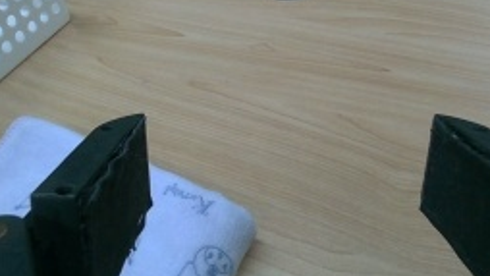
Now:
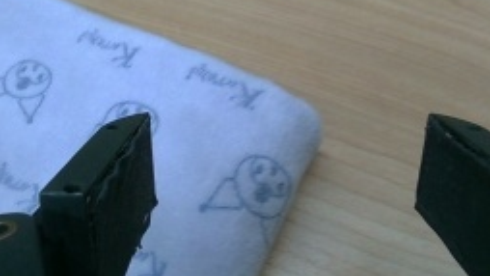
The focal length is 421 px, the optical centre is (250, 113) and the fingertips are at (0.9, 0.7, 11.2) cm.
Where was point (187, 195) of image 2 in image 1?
[162, 275]
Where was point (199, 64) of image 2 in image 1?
[172, 184]
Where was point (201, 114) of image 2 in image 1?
[173, 219]
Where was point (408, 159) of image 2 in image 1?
[318, 243]
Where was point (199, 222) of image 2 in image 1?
out of view
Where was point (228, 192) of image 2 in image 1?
[189, 271]
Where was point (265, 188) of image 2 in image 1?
[214, 268]
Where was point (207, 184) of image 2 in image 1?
[175, 266]
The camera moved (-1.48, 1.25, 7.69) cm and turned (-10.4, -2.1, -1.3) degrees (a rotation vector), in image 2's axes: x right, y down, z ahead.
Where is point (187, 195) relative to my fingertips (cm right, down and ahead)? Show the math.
Same point in image 1: (162, 275)
Lens distortion: small
Without the rotation = (162, 275) rotated by (10.4, 2.1, 1.3) degrees = (179, 190)
Parallax in x = 179 - 187 = -8 px, too small to triangulate
Estimated depth ≈ 12.3 cm
Right of the camera = (x - centre x) × depth / focal length = (187 - 250) × 12.3 / 421 = -1.8 cm
Down from the camera = (y - centre y) × depth / focal length = (195 - 113) × 12.3 / 421 = 2.4 cm
From the fingertips = (right, down, depth) - fingertips = (-1.8, 2.4, 12.3) - (0.9, 0.7, 11.2) = (-2.7, 1.7, 1.1) cm
Between the fingers? no
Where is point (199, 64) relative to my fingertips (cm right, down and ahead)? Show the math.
Same point in image 1: (172, 184)
Lens distortion: small
Without the rotation = (172, 184) rotated by (10.4, 2.1, 1.3) degrees = (188, 105)
Parallax in y = 105 - 64 = 41 px
Pixels from centre = 105 - 113 = -8 px
Depth = (focal length × move down - pixels from centre × move ahead) / parallax = (421 × 1.25 - (-8) × 7.69) / 41 = (526.25 - (-61.52)) / 41 = 587.77 / 41 = 14.3 cm
Right of the camera = (x - centre x) × depth / focal length = (199 - 250) × 14.3 / 421 = -1.7 cm
Down from the camera = (y - centre y) × depth / focal length = (64 - 113) × 14.3 / 421 = -1.7 cm
From the fingertips = (right, down, depth) - fingertips = (-1.7, -1.7, 14.3) - (0.9, 0.7, 11.2) = (-2.6, -2.4, 3.1) cm
Between the fingers? no
